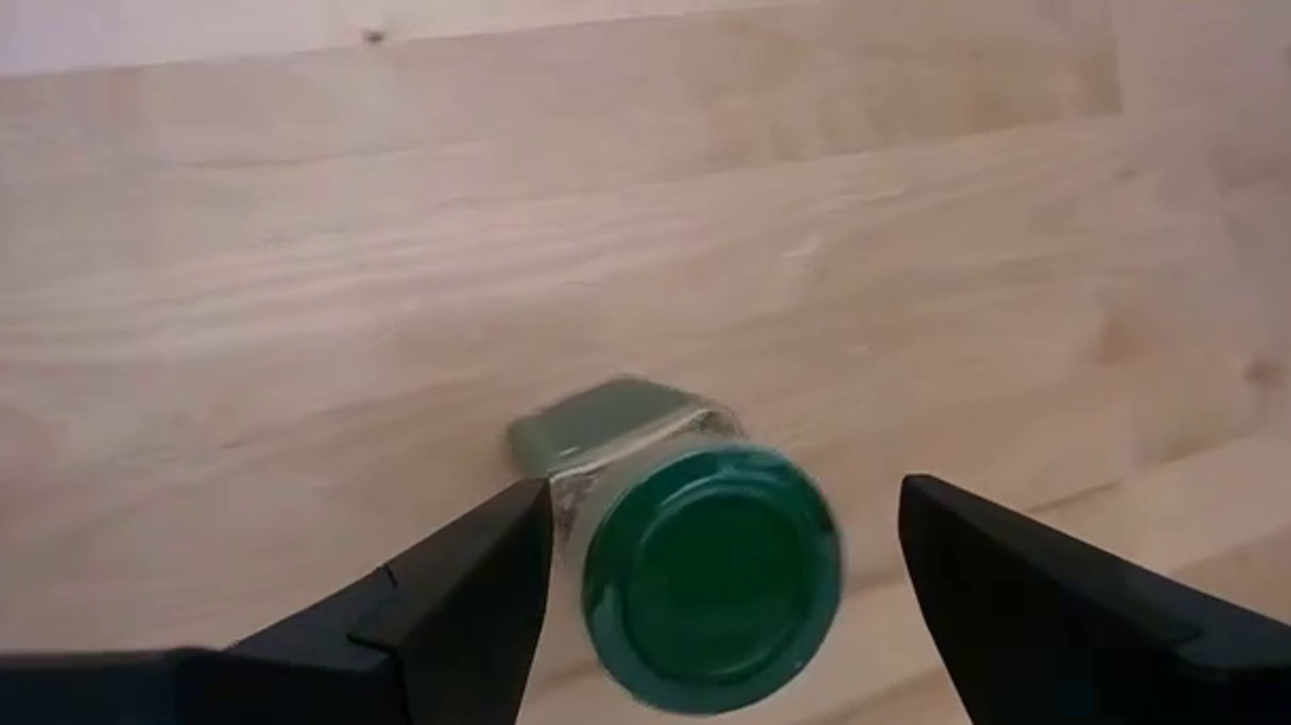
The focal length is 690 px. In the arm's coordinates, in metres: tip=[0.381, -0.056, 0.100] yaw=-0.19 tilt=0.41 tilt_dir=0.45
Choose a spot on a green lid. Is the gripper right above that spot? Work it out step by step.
Green lid: at (713, 574)
Where the gripper would land: (718, 511)
Offset right in the image ≈ -0.002 m
Offset up in the image ≈ -0.009 m
Image right, in the arm's axes = (cos(yaw), sin(yaw)) = (cos(-0.19), sin(-0.19)) = (0.982, -0.189)
Image up, in the arm's axes = (-sin(yaw), cos(yaw)) = (0.189, 0.982)
Move = offset right · image right + offset up · image up = -0.002 · (0.982, -0.189) + (-0.009) · (0.189, 0.982) = (-0.004, -0.008) m
New position = tip + move = (0.381, -0.056) + (-0.004, -0.008) = (0.377, -0.064) m
Length of the move = √((-0.004)² + (-0.008)²) = 0.009 m
Lined up (within 0.02 m)? 0.009 < 0.02, so yes
